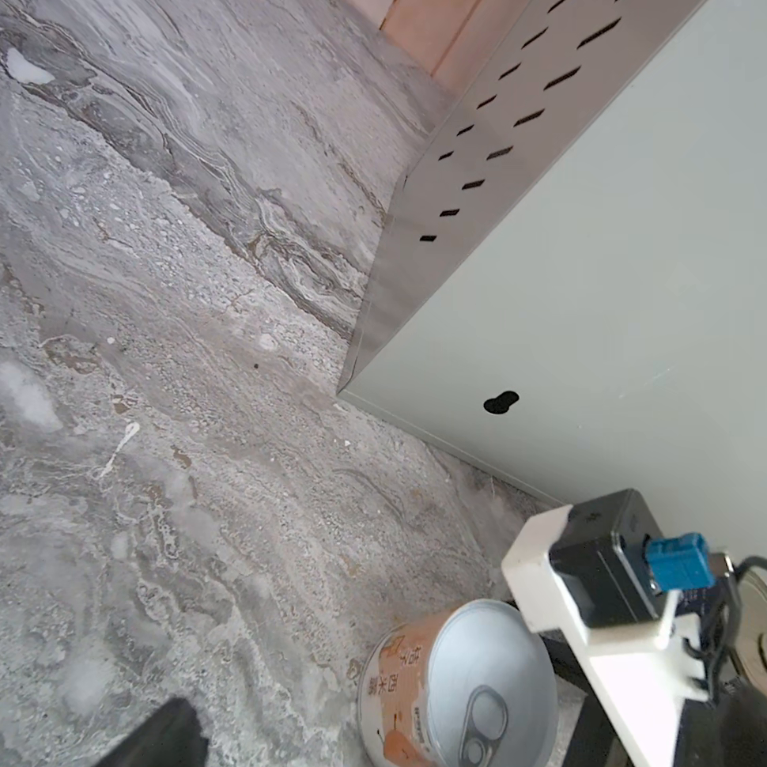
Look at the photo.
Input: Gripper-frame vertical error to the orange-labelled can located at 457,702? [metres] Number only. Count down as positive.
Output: 0.114
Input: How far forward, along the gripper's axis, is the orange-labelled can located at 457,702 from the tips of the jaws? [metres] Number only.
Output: 0.090
